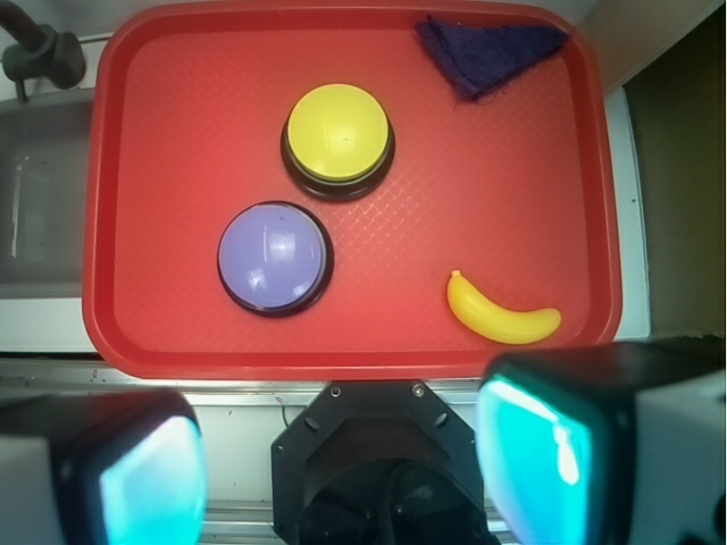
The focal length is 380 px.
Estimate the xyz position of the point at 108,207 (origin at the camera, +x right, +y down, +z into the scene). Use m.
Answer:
(-0.181, -0.054, 0.278)

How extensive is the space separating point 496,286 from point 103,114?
333 mm

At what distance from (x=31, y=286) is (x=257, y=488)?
24.0 centimetres

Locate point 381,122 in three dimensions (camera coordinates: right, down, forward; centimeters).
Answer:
(2.5, -10.8, 25.7)

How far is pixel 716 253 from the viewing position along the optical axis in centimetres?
23.8

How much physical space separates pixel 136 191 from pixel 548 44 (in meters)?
0.357

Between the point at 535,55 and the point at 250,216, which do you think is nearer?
the point at 250,216

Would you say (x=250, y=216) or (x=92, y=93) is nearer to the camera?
(x=250, y=216)

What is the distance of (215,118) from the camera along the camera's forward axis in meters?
0.291

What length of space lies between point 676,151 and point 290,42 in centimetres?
31.7

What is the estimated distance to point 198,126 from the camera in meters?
0.291

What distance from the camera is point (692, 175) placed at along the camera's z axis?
0.825 ft

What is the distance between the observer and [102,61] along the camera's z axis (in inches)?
11.05

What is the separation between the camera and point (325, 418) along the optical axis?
25.6cm

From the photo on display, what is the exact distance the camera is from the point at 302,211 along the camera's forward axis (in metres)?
0.263

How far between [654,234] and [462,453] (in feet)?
0.778

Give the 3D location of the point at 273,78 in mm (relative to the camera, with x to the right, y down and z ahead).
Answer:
(-58, -160, 295)

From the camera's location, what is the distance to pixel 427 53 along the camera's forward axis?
0.302 meters

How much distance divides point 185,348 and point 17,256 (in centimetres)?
16.6

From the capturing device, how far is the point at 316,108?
10.11 inches

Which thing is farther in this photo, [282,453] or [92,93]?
[92,93]
